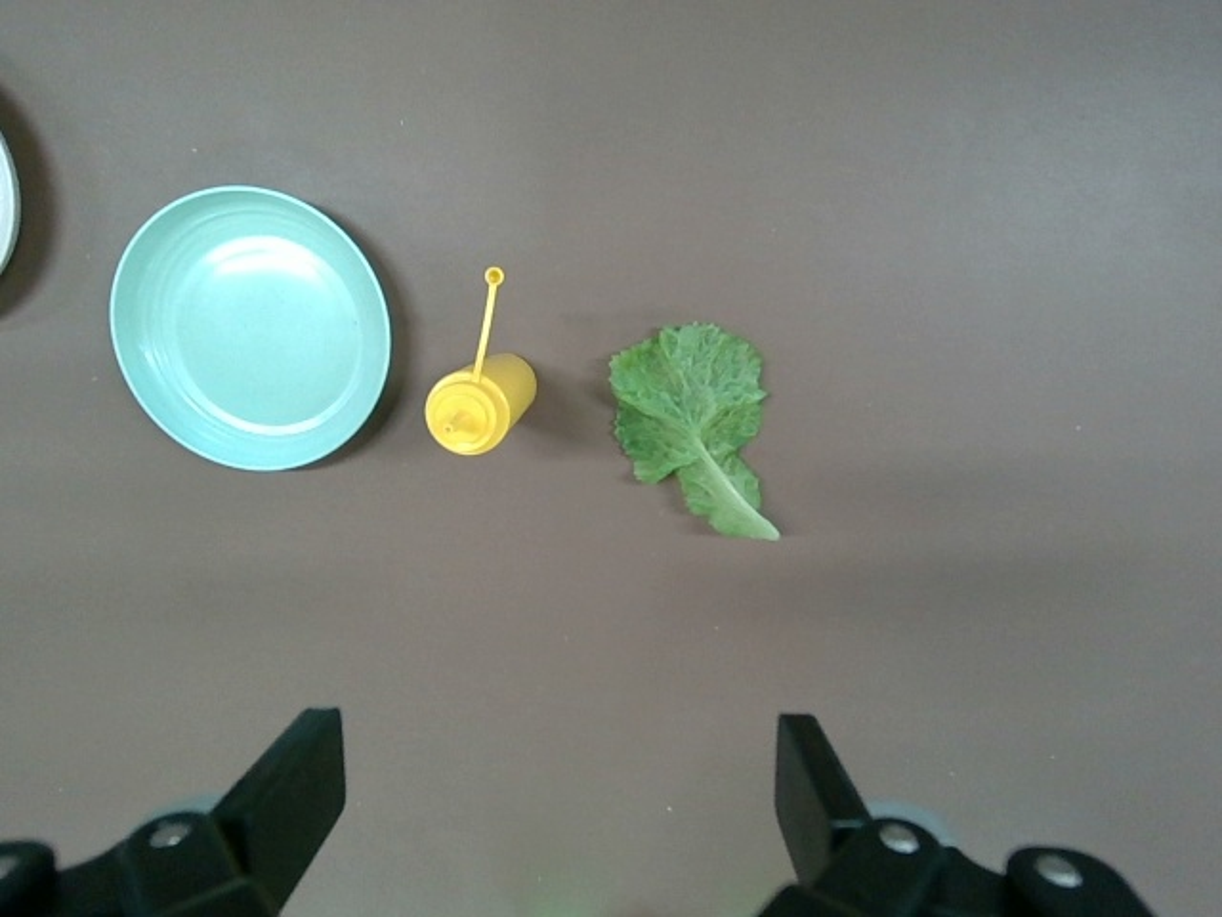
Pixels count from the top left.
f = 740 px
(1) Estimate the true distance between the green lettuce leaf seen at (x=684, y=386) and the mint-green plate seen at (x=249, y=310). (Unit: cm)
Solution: roughly 32.1 cm
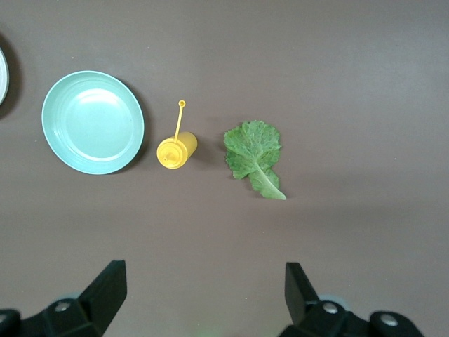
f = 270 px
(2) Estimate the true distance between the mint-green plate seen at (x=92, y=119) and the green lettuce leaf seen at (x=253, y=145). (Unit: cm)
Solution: roughly 32.5 cm
